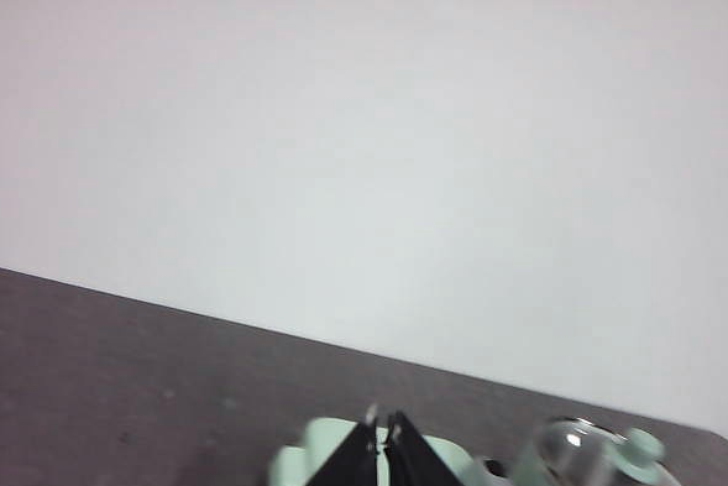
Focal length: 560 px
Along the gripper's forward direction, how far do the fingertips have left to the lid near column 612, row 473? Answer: about 28.3 cm
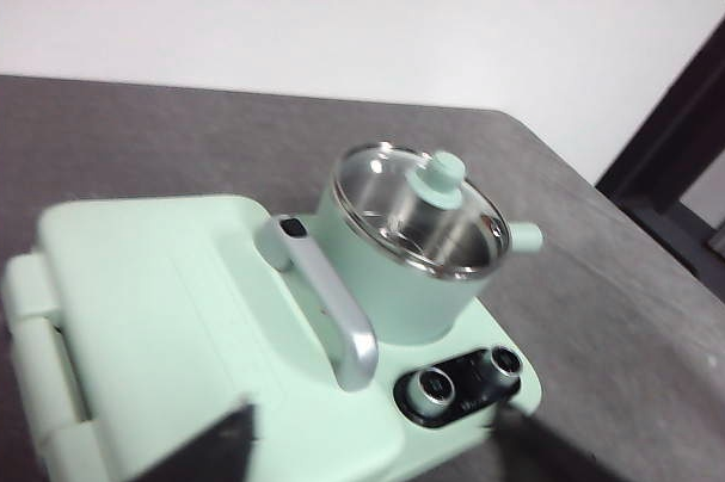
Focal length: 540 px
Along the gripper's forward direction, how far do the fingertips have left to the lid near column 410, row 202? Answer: about 31.7 cm
